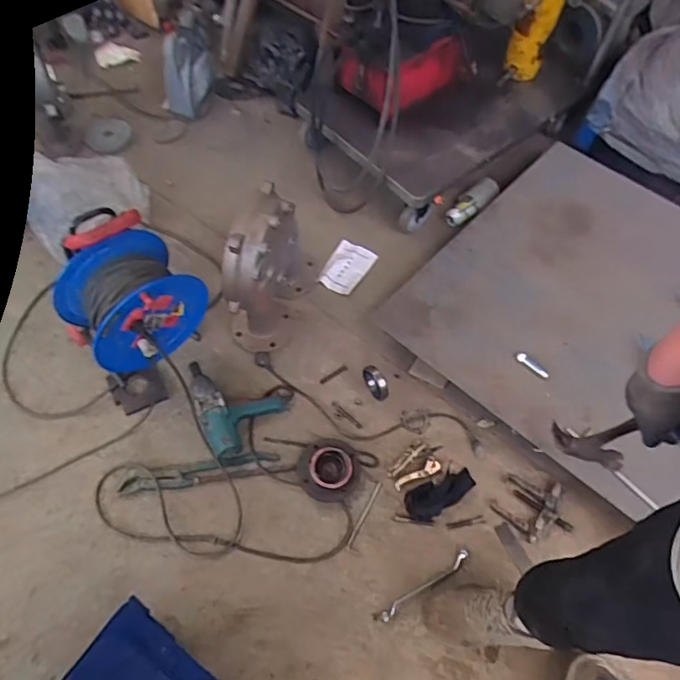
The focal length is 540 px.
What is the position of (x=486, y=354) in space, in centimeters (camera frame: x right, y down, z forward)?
(38.1, 3.8, 140.2)

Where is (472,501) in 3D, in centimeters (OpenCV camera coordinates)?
(31.6, 38.4, 128.9)

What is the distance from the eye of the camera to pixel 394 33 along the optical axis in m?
1.502

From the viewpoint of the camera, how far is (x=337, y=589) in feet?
3.932

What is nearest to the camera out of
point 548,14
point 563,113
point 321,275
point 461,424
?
point 461,424

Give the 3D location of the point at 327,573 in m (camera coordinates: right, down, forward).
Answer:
(-0.029, 0.522, 1.211)

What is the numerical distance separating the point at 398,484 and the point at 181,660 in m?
0.592

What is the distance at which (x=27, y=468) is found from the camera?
4.321 ft

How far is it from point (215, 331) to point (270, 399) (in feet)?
0.878

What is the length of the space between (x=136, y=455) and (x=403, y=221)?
1006 mm

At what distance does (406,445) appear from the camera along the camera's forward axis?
1.352 m

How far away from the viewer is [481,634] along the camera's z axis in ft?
3.637

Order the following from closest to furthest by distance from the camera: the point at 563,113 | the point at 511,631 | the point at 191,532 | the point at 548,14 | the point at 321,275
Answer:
the point at 511,631 < the point at 191,532 < the point at 321,275 < the point at 548,14 < the point at 563,113

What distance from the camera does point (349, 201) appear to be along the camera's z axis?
169.7 centimetres

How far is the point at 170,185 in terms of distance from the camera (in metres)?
1.796

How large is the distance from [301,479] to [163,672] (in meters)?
0.491

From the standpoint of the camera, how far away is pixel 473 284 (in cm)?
153.7

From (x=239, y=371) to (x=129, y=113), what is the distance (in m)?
1.125

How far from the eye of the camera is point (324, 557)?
1233 millimetres

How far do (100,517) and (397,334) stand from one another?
0.841 m

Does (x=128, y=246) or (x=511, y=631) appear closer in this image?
(x=511, y=631)

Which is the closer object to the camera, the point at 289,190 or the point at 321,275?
the point at 321,275

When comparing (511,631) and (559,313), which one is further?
(559,313)
